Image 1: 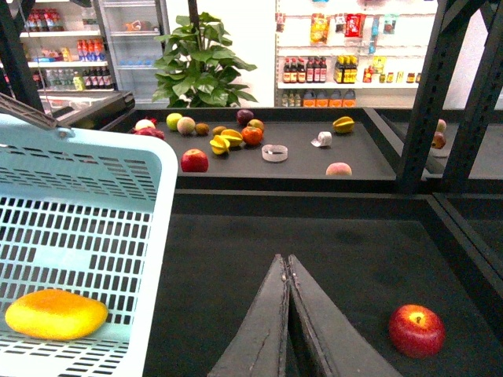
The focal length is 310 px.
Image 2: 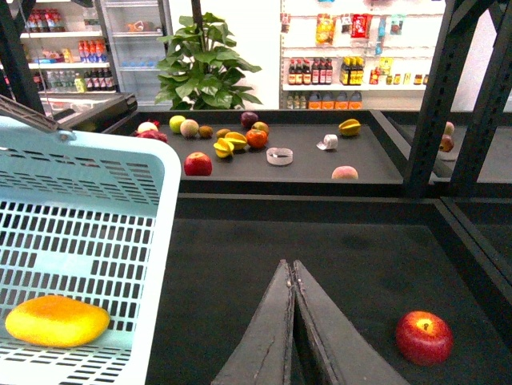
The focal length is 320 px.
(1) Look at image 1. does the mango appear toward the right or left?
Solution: left
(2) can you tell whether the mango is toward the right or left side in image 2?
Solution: left
